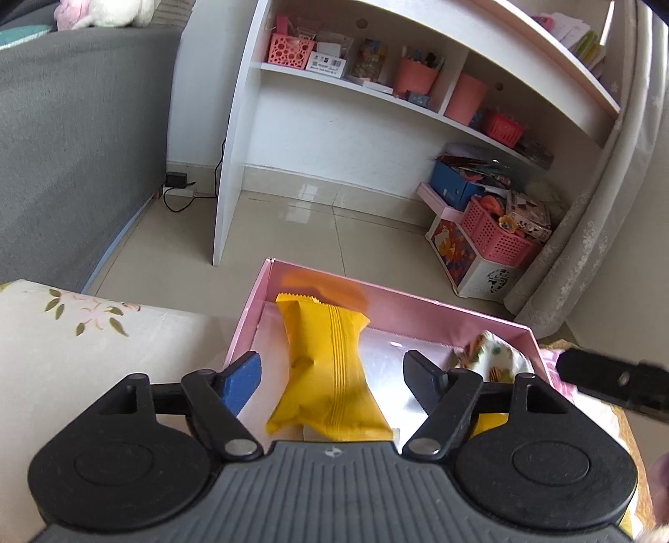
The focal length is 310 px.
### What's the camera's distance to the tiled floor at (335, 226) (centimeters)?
100.2cm

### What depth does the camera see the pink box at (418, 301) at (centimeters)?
24.3cm

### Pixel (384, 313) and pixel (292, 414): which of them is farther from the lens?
pixel (384, 313)

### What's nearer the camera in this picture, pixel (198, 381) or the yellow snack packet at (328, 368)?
pixel (198, 381)

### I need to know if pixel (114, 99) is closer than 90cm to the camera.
yep

